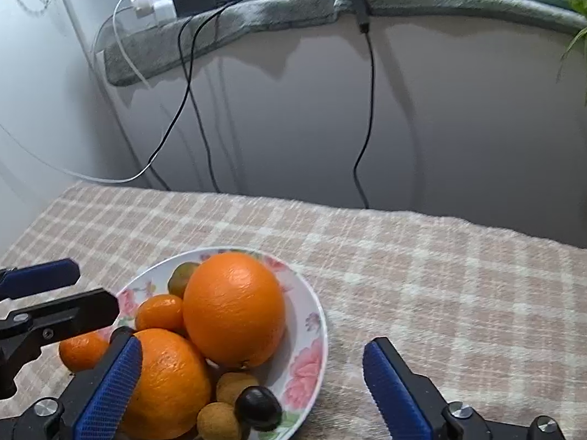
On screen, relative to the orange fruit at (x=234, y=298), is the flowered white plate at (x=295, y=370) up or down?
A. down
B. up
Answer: A
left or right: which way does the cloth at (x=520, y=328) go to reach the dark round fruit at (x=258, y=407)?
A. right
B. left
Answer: B
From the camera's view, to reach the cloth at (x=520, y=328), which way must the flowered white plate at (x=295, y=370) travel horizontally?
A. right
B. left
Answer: A
